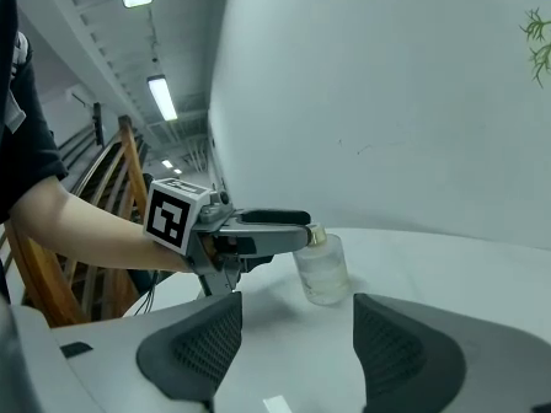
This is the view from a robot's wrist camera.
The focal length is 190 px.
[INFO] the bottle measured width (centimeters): 6.2
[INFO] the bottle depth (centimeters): 22.9
